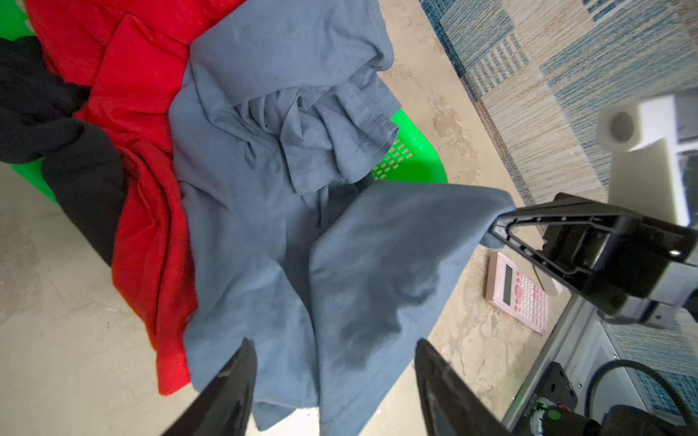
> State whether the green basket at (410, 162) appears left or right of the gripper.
right
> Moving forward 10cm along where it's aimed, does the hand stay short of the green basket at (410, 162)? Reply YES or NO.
YES
